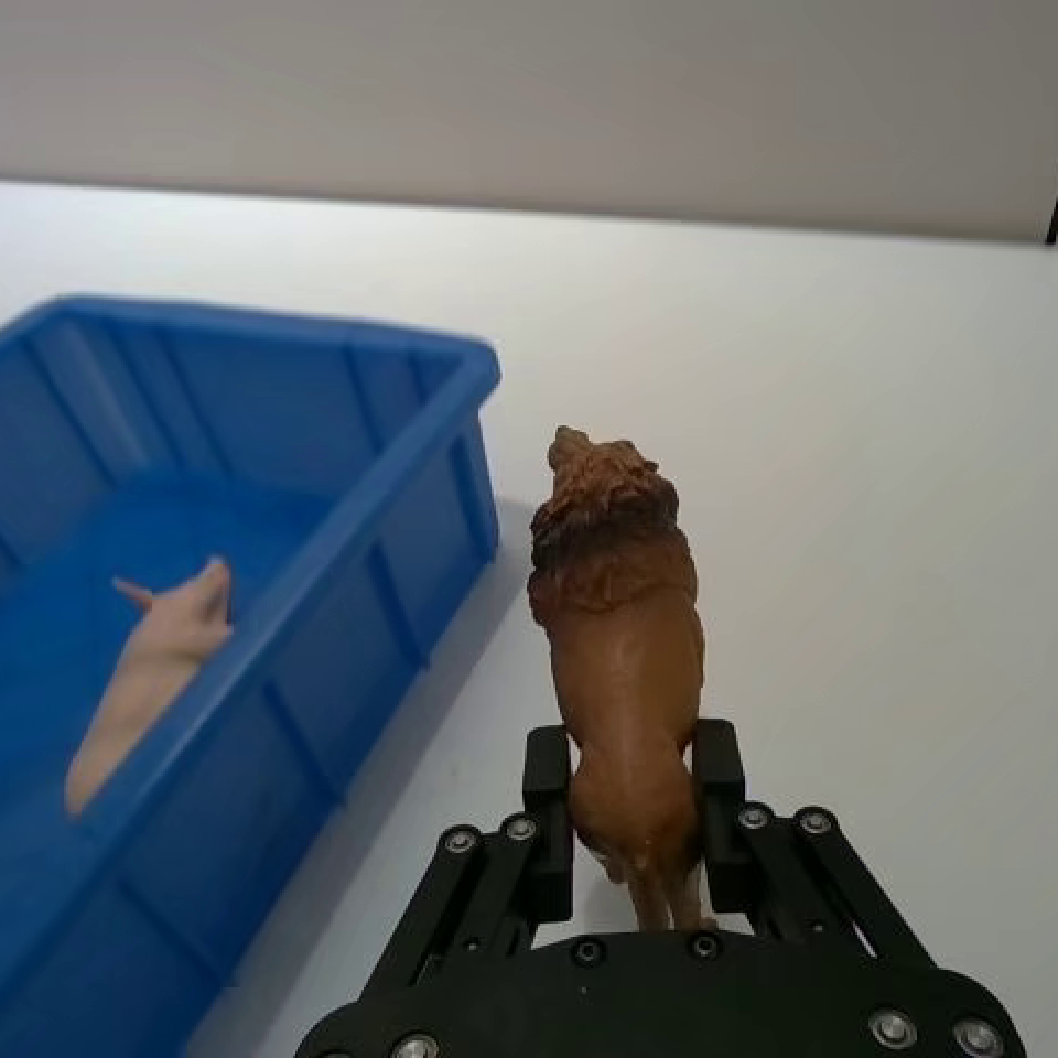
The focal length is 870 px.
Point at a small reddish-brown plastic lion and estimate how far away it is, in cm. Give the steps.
Location: (616, 638)
Opposite edges: (554, 685), (703, 667)
Apparent size = √((703 - 554)² + (685 - 667)²) = 150 px
True size ≈ 2.8 cm
Distance = focal length × true size / apparent size = 870 × 2.8 / 150 = 16.2 cm
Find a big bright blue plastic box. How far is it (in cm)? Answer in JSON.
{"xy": [256, 329], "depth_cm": 27.9}
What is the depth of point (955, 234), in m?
0.445
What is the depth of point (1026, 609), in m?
0.264
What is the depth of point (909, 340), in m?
0.377
